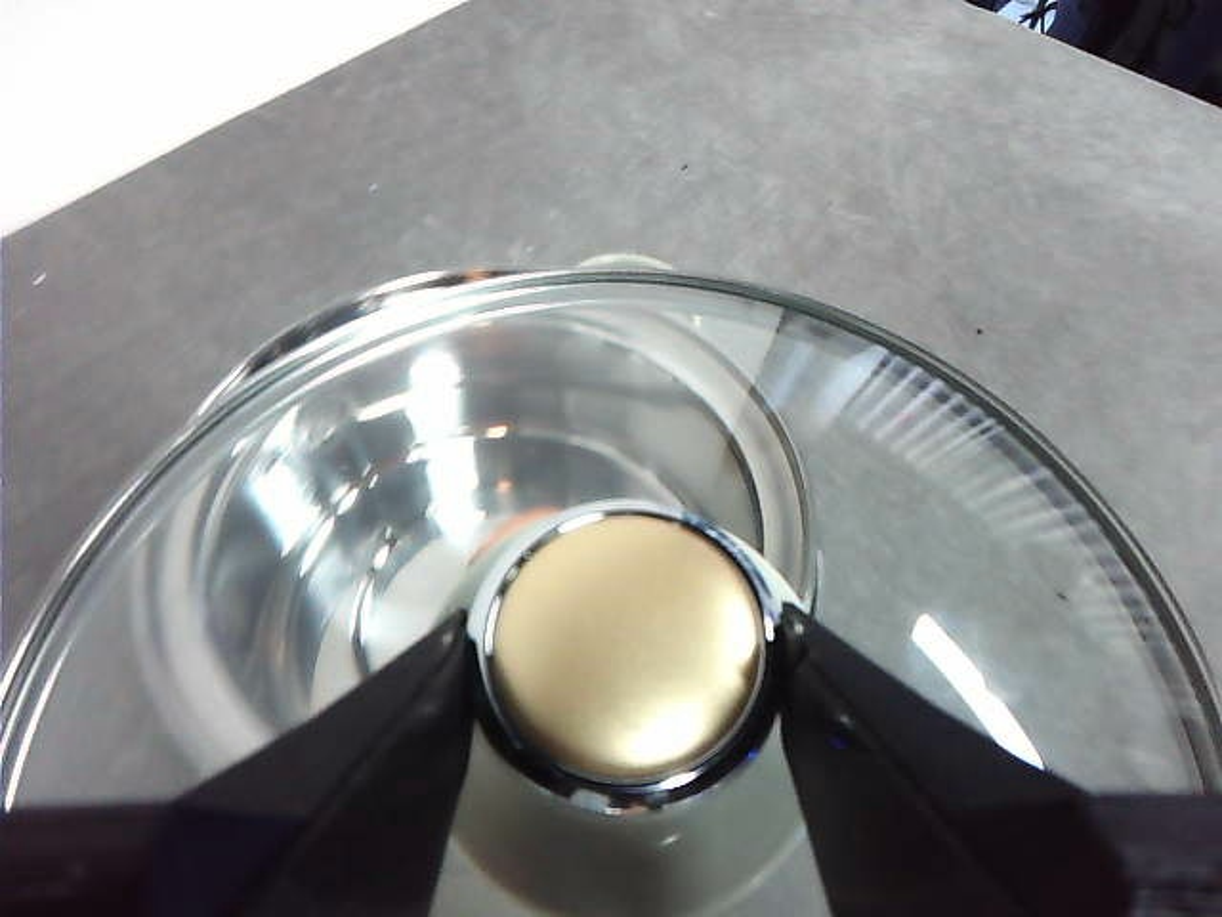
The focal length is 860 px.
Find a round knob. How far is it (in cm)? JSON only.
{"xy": [621, 652], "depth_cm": 11.1}
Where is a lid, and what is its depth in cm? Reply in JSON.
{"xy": [917, 554], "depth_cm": 46.7}
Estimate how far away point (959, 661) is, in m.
0.434
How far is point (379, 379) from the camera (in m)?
0.210
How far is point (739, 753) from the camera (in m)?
0.108
